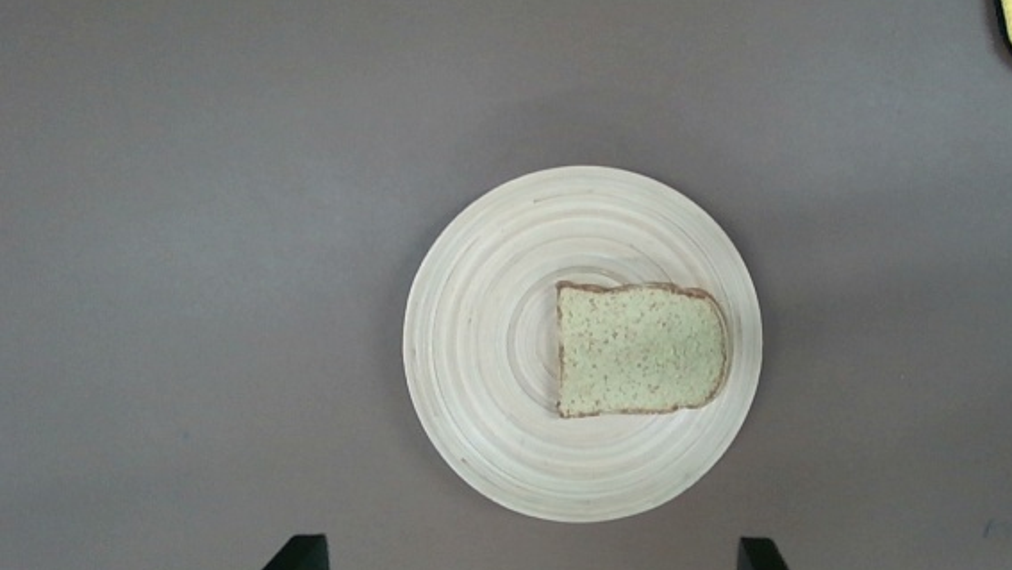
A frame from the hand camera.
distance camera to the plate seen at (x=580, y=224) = 22.7 inches.
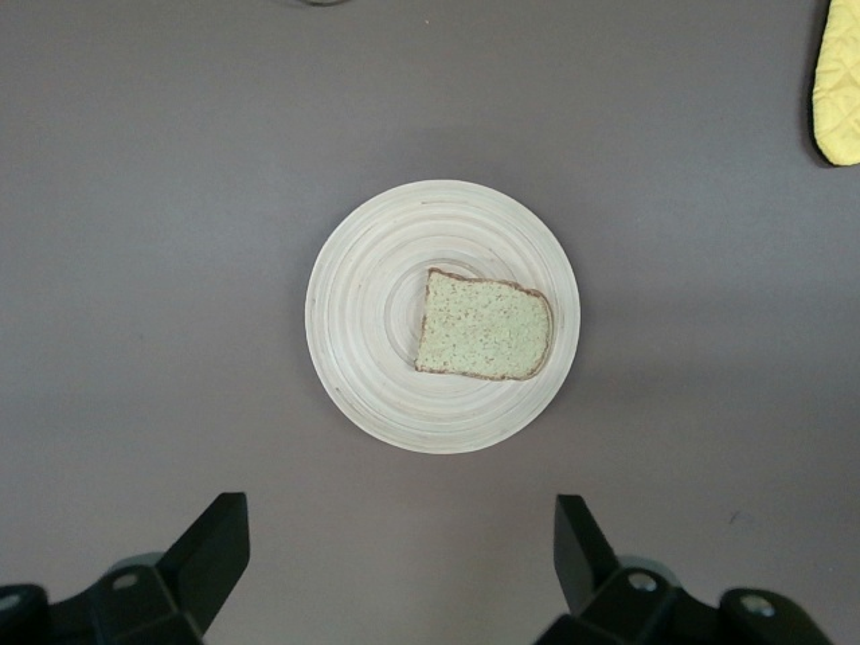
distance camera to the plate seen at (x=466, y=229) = 22.3 inches.
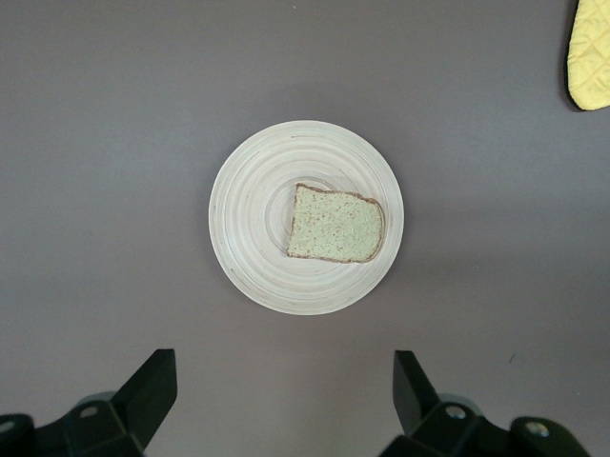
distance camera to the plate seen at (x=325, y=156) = 22.3 inches.
